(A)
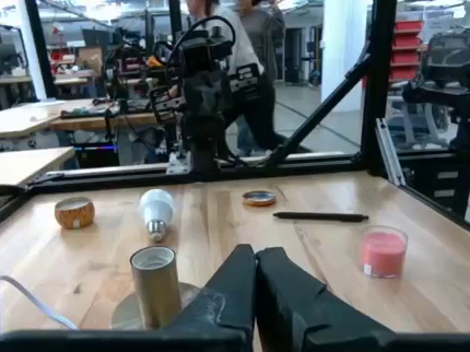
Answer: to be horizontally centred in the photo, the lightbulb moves right.
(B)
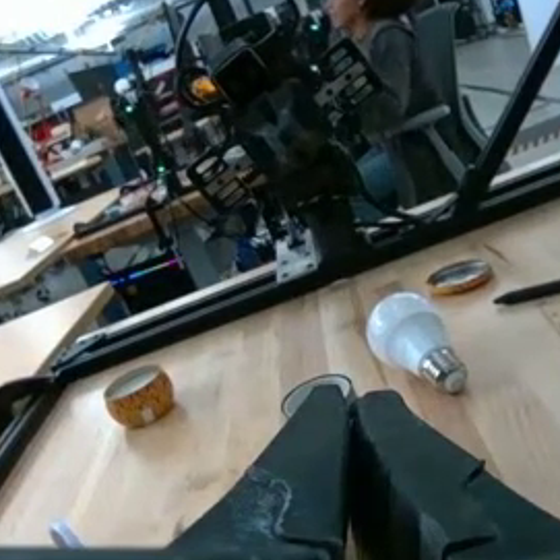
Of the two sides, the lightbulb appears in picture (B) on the right.
